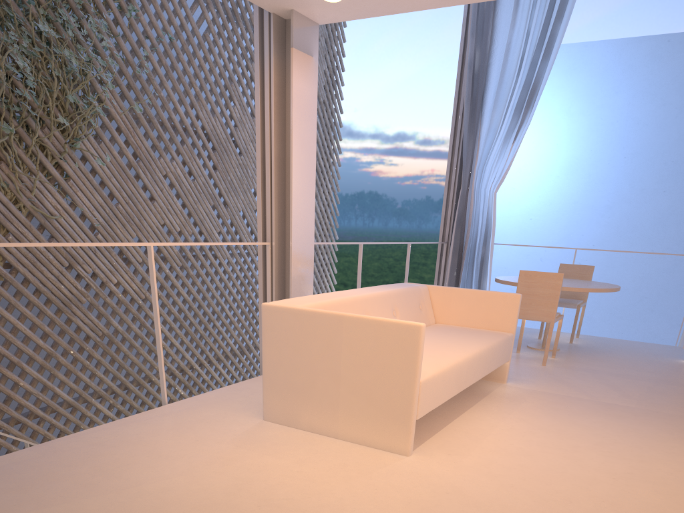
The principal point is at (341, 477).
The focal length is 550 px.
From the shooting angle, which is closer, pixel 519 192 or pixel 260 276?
pixel 260 276

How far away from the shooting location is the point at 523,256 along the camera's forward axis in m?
9.02

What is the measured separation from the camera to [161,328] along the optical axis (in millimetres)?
3703

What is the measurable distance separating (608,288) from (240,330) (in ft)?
9.43

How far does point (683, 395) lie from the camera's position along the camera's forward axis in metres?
2.20

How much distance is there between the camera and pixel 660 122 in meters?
7.57

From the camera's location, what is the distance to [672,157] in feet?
25.0

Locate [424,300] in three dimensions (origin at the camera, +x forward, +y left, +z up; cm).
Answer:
(221, -33, 71)

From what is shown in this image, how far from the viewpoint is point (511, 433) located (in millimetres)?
1686

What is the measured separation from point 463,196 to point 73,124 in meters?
2.15

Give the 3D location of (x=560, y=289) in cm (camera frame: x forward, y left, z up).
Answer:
(243, -97, 83)

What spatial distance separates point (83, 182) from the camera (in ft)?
9.64

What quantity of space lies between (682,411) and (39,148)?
3.17 m

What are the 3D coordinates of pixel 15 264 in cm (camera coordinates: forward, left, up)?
(269, 160, 104)

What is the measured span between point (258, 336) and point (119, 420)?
3440 mm

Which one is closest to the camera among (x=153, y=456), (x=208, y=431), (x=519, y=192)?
(x=153, y=456)

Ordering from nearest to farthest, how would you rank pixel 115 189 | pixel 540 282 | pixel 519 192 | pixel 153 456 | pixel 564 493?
pixel 564 493 → pixel 153 456 → pixel 540 282 → pixel 115 189 → pixel 519 192

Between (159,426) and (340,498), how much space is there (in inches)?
26.6

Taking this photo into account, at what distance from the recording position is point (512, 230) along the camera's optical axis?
8970 millimetres

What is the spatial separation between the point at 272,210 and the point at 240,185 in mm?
2520

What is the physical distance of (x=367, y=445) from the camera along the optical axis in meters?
1.53

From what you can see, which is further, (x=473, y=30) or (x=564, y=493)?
(x=473, y=30)

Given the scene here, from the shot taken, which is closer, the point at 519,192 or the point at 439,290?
the point at 439,290
